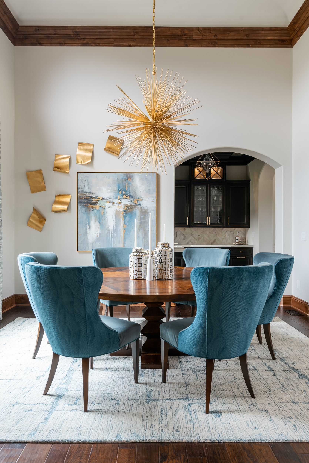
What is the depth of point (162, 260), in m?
2.35
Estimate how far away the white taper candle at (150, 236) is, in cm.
226.2
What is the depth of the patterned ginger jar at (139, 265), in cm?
237.7
